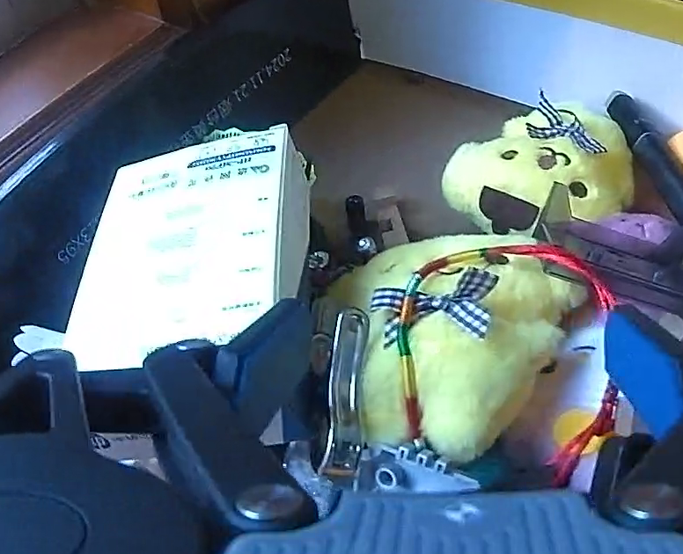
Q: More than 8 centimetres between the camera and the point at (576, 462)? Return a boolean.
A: true
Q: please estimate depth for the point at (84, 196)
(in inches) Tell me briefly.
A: The point at (84, 196) appears at a camera distance of 12 inches.
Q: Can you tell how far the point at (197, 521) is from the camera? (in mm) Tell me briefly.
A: The estimated depth of the point at (197, 521) from the camera is 62 millimetres.
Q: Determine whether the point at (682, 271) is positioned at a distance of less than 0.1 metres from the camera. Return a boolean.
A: false
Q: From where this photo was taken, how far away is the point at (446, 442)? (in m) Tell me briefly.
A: The point at (446, 442) is at a depth of 0.18 metres.
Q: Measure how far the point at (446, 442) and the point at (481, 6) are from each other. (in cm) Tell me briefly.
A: The point at (446, 442) and the point at (481, 6) sit about 26 centimetres from each other.
